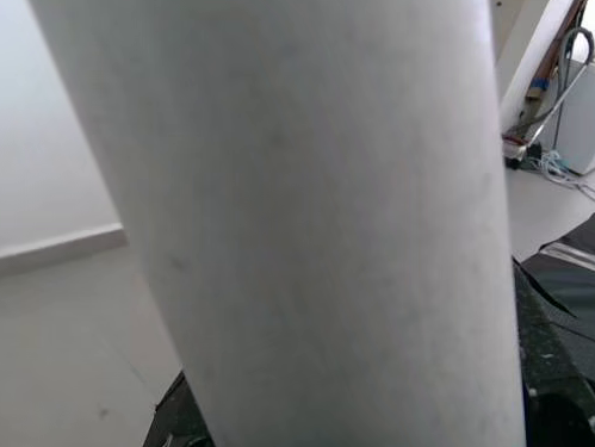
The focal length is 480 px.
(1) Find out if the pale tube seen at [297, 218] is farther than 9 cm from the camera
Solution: nope
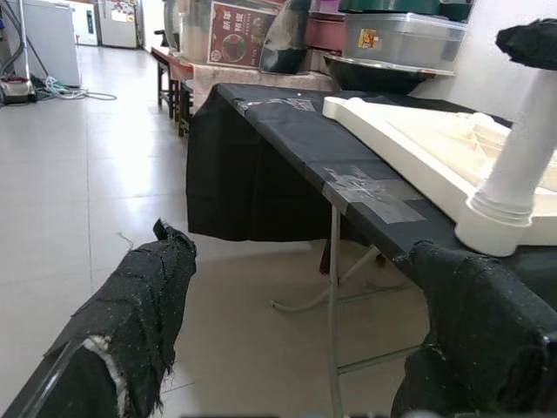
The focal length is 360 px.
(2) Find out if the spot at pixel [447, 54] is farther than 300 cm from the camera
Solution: nope
